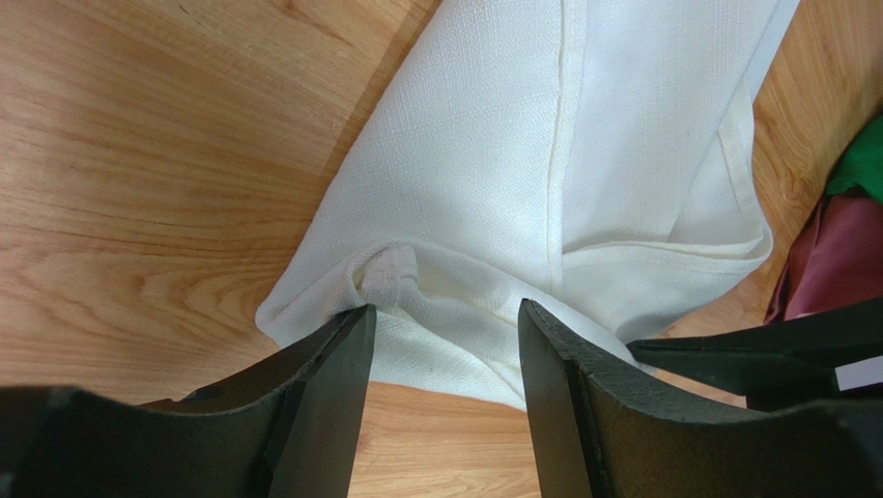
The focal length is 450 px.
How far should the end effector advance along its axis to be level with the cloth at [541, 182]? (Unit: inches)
approx. 2.1 inches
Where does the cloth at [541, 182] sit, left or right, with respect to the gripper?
right
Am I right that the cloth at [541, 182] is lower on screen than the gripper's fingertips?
no
